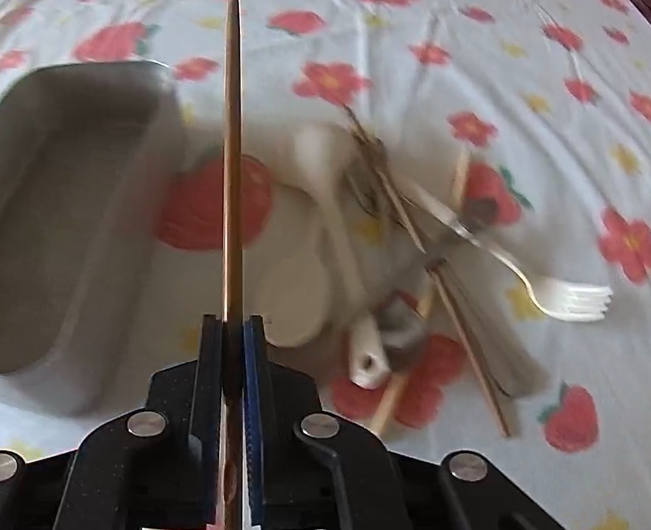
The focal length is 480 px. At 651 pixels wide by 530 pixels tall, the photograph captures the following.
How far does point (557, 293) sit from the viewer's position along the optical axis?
24.4 centimetres

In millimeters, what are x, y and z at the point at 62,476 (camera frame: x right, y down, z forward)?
(-45, 40, 70)

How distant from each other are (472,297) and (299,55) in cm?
23.8

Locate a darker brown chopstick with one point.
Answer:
(233, 157)

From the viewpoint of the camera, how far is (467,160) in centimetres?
29.6

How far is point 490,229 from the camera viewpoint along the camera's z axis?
267 mm

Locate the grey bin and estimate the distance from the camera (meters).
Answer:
[27,235], 0.247 meters

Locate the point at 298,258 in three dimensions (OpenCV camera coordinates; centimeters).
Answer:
(-1.4, -0.3, 24.9)

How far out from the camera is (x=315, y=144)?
258 millimetres

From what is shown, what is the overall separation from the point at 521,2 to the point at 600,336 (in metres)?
0.40

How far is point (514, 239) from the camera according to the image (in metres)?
0.26

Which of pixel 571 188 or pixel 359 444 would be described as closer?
pixel 359 444

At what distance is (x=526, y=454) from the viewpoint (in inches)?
7.75

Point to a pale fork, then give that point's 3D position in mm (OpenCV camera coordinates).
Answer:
(563,297), at (133, 20, 241)

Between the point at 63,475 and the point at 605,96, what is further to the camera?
the point at 605,96

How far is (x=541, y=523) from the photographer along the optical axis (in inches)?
2.43

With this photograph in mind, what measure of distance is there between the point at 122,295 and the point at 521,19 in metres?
0.46

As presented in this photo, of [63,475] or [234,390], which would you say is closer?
[63,475]

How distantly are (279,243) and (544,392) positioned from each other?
161 mm

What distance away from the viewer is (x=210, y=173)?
0.922 ft
